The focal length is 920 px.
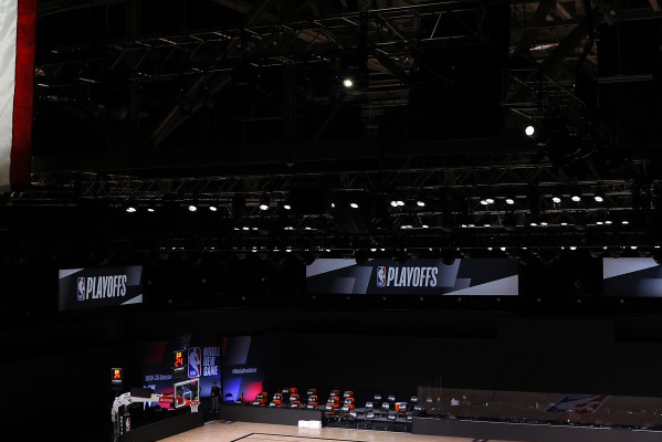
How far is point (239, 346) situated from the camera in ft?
97.6

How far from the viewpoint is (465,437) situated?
949 inches

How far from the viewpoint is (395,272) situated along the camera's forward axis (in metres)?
28.9

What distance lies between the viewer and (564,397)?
79.4ft

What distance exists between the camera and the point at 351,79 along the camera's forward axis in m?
11.6

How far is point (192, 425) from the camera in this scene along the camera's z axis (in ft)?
85.4

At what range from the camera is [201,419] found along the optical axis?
26.6 metres

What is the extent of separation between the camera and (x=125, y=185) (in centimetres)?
2027

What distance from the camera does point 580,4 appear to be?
16113 millimetres
